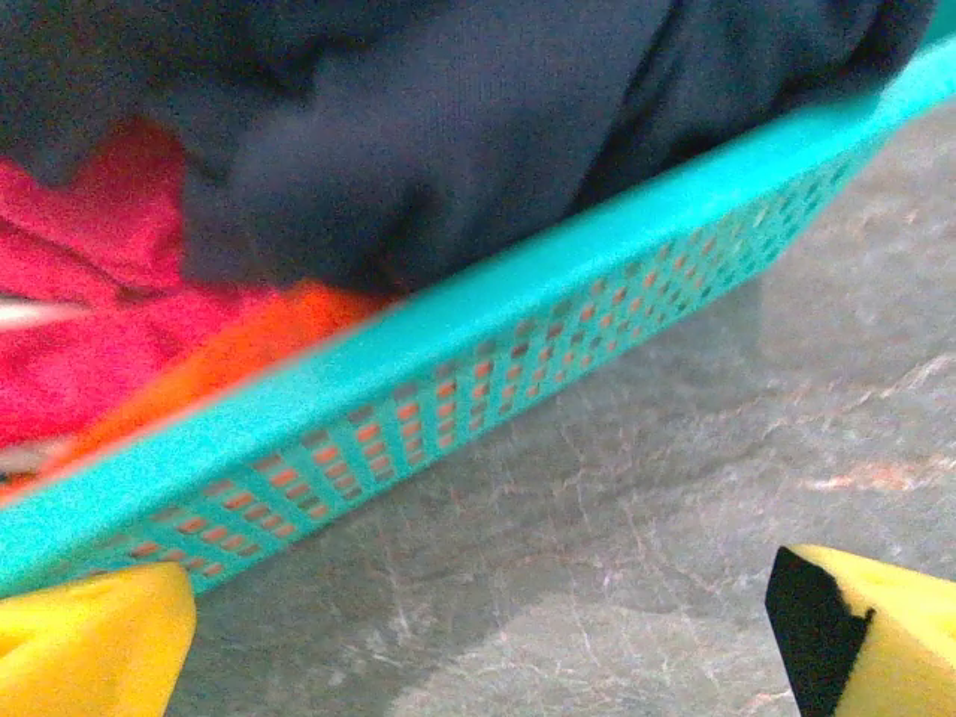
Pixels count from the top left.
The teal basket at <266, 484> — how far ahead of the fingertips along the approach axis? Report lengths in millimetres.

Approx. 33 millimetres

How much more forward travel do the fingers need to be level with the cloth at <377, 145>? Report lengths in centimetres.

Approx. 2.2 centimetres

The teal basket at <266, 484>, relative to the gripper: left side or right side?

Left

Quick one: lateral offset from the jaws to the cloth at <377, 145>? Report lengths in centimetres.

Left by 1.5 centimetres

